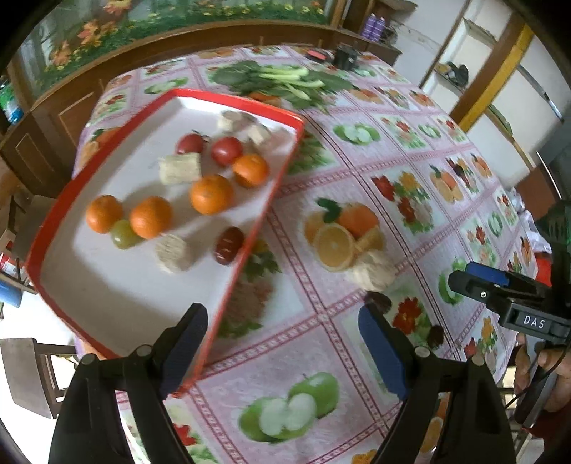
From this vantage point, how far off is pixel <237, 337>? Round it. Tell me briefly. Answer: Pixel <237, 337> appears at a camera distance of 16 centimetres.
Work out whether pixel <158, 348> or pixel <384, 233> is the more distant one. Answer in a sentence. Answer: Measured from the camera, the farther of pixel <158, 348> and pixel <384, 233> is pixel <384, 233>.
Which has the larger distance to the camera, pixel <181, 360> or pixel <248, 342>? Answer in a sentence. Answer: Between pixel <248, 342> and pixel <181, 360>, the one that lies farther from the camera is pixel <248, 342>.
Let me know the depth of pixel <107, 221>. Round it. Tell me briefly. Answer: The scene depth at pixel <107, 221> is 14 centimetres.
Could you estimate how far pixel <291, 318> is from the camera? Round it. Tell me briefly. Answer: The depth of pixel <291, 318> is 17 centimetres.
Judging from the image, how far is pixel <158, 348> from pixel <248, 342>? Round it. Tell me briefly. Answer: The straight-line distance between pixel <158, 348> and pixel <248, 342> is 10 centimetres.
what is distance between pixel <291, 318> and pixel <107, 221>
Round it. Tell me briefly. Answer: Going straight from pixel <291, 318> to pixel <107, 221> covers 17 centimetres.
